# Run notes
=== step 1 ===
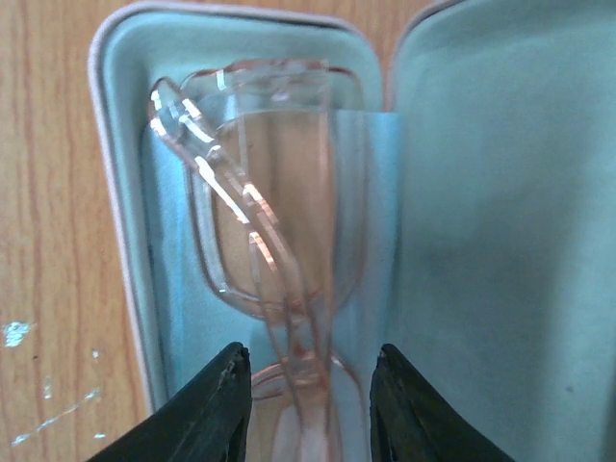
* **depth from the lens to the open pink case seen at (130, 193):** 84 mm
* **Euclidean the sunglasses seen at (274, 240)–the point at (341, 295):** 25 mm
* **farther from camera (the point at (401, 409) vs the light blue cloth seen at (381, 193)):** The light blue cloth seen at (381, 193)
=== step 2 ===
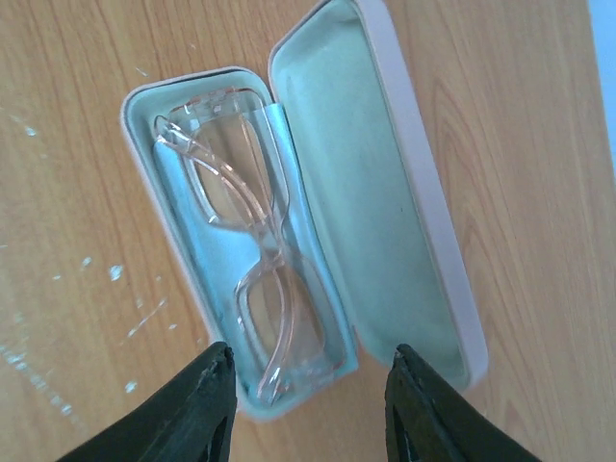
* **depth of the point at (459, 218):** 259 mm
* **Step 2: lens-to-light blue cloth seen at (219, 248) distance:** 179 mm
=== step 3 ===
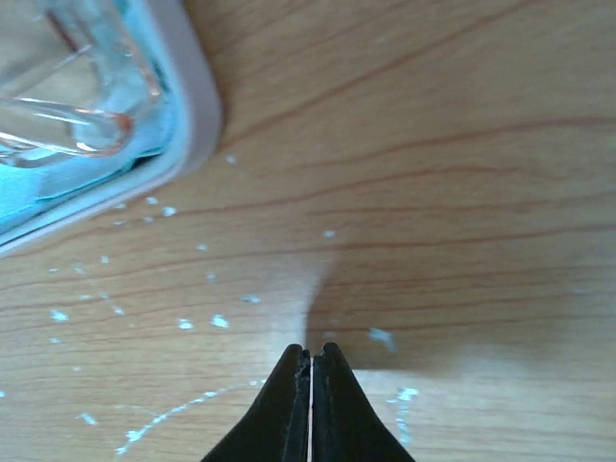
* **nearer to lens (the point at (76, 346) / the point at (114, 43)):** The point at (114, 43)
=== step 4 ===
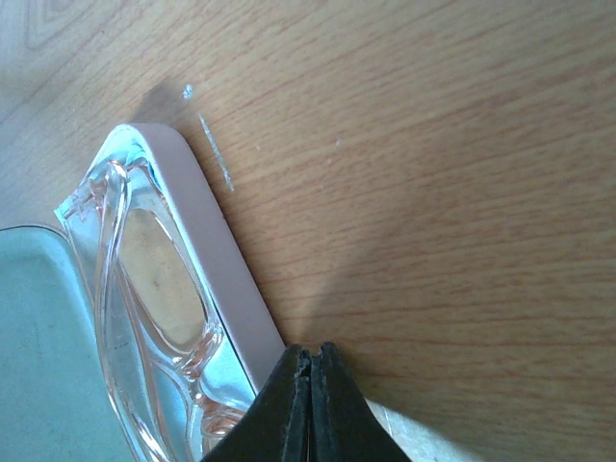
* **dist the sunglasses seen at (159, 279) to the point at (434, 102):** 101 mm
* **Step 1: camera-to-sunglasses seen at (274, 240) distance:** 102 mm
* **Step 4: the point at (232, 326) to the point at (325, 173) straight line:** 45 mm
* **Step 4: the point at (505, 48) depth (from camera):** 58 mm
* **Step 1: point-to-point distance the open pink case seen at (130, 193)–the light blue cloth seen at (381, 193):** 61 mm
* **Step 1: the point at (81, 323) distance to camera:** 94 mm
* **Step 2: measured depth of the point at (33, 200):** 153 mm
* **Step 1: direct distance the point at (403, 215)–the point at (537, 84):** 44 mm
